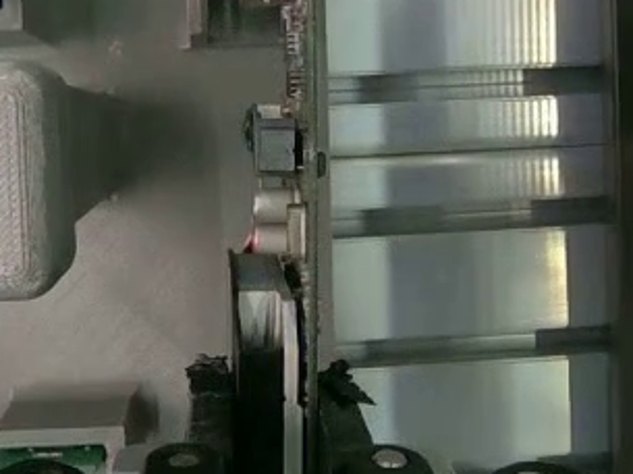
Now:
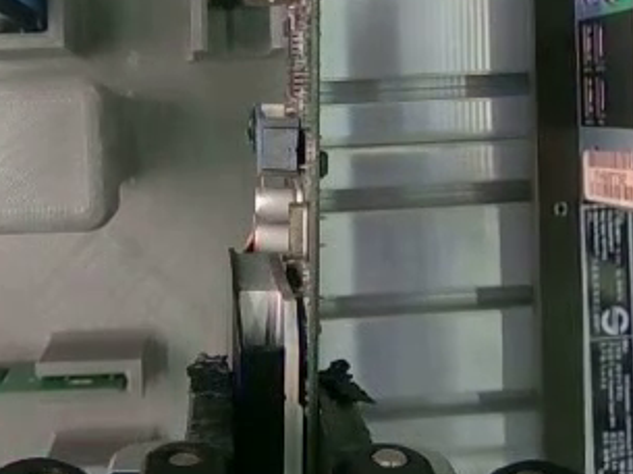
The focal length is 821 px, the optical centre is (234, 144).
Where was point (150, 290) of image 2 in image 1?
[137, 333]
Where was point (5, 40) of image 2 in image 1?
out of view
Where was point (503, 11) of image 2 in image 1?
out of view
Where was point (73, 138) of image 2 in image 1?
out of view
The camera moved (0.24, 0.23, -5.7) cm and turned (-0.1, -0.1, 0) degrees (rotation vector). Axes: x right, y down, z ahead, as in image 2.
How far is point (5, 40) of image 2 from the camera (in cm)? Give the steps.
Same point in image 1: out of view, so can't triangulate
Depth ~ 25.5 cm
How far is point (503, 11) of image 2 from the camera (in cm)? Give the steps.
Same point in image 1: out of view, so can't triangulate
Depth ~ 30.1 cm
